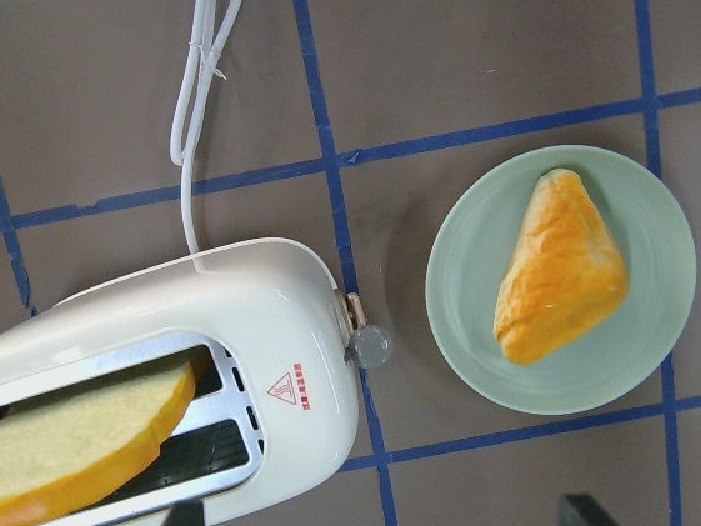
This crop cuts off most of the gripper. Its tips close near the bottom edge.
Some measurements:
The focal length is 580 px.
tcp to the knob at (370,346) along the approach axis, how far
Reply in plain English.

The remaining forward travel before the fingers are even with the knob at (370,346) is 0.155 metres.

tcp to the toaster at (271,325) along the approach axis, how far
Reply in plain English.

The remaining forward travel before the fingers are even with the toaster at (271,325) is 0.127 metres.

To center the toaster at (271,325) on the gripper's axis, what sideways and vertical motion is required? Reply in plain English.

To line the gripper up with the toaster at (271,325), it should move 0.044 metres to the left and 0.034 metres up.

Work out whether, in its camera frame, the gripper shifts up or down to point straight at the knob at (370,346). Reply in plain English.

To aim directly at the knob at (370,346), the end effector must shift, in its own camera frame, up.

